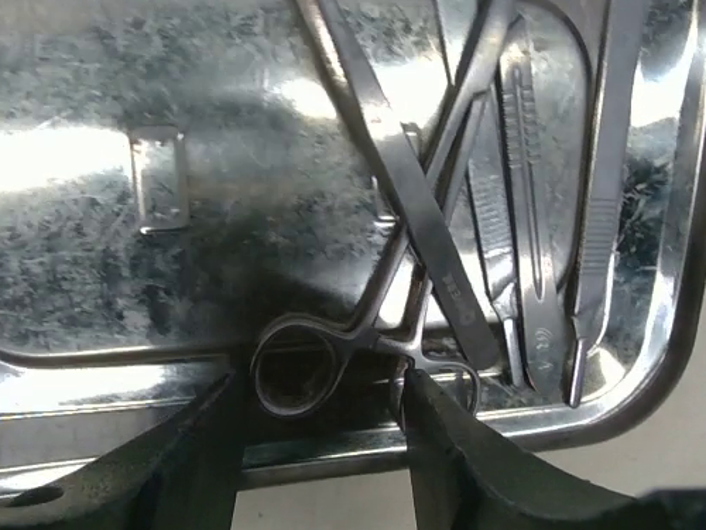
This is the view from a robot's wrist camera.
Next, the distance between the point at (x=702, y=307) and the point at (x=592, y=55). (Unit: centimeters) 8.8 cm
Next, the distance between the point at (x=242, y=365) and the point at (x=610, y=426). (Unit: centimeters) 12.0 cm
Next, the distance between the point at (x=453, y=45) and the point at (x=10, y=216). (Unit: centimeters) 11.7 cm
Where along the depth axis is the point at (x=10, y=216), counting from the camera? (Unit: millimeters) 131 mm
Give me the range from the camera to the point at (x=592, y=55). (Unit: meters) 0.149 m
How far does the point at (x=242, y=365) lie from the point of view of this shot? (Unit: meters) 0.149 m
